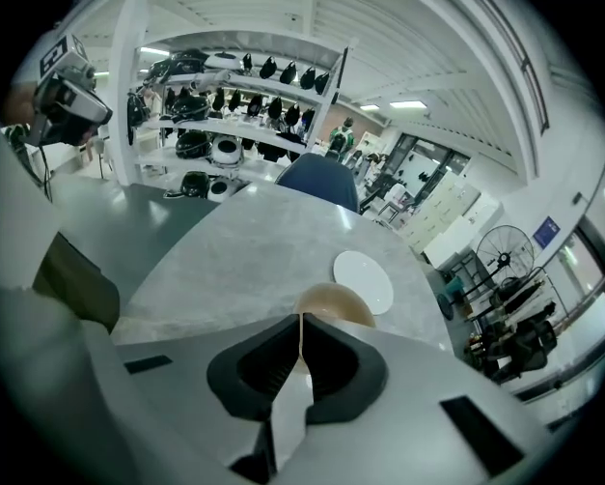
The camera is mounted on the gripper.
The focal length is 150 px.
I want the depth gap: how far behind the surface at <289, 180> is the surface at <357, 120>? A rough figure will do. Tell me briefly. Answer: The surface at <357, 120> is farther by 355 cm.
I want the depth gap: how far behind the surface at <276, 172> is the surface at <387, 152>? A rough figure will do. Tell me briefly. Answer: The surface at <387, 152> is farther by 319 cm.
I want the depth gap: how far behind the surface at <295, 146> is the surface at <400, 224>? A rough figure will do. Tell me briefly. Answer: The surface at <400, 224> is farther by 218 cm.
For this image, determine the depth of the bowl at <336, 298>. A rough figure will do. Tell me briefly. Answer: Depth: 21 cm.
